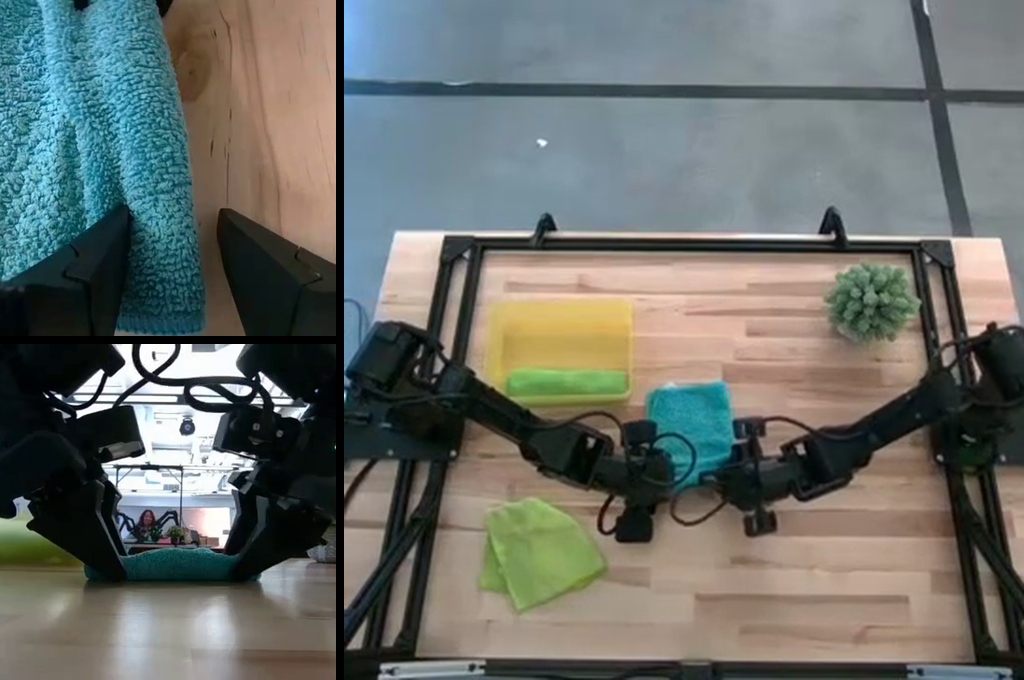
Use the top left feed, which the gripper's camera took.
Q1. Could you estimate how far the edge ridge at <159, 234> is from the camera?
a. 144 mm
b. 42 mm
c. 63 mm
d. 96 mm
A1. d.

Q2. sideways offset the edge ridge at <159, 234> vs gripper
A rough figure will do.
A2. 8 mm left

